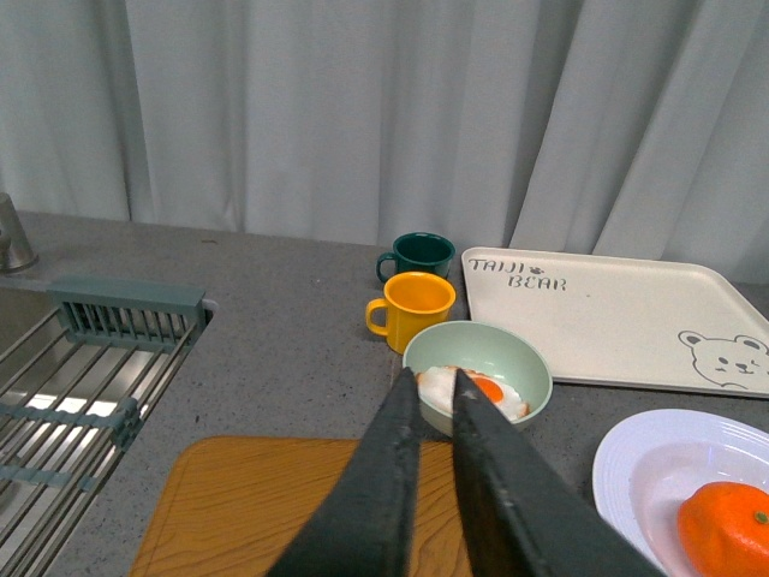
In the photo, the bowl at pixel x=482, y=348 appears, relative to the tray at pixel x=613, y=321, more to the left.
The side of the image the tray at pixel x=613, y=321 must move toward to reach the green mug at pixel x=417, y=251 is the left.
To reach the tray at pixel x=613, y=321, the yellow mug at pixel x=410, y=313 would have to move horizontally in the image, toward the right.
